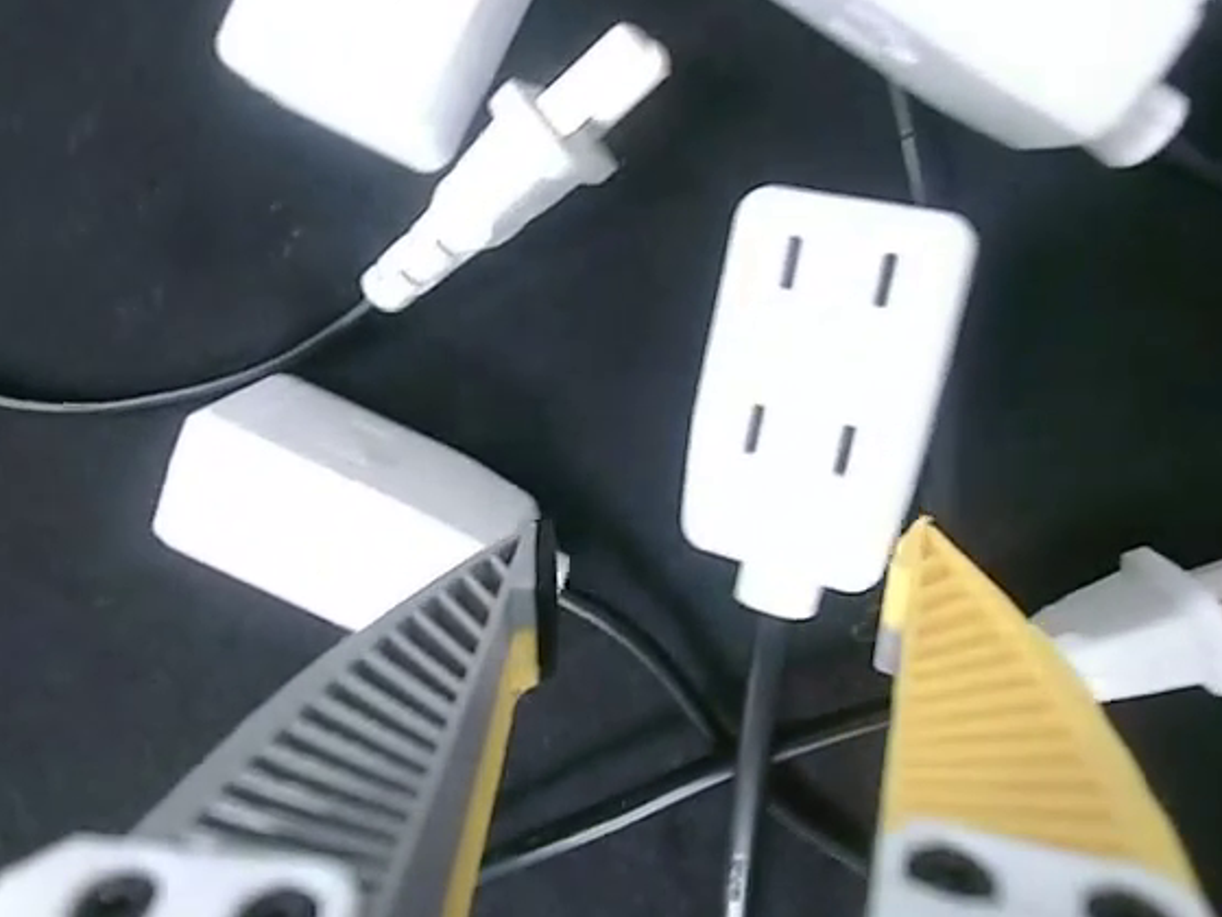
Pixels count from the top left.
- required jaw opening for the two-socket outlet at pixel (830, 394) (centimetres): 3
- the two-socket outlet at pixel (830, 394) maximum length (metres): 0.06
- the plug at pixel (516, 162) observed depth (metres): 0.13
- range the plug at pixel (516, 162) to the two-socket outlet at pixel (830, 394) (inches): 2
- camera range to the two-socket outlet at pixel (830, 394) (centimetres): 13
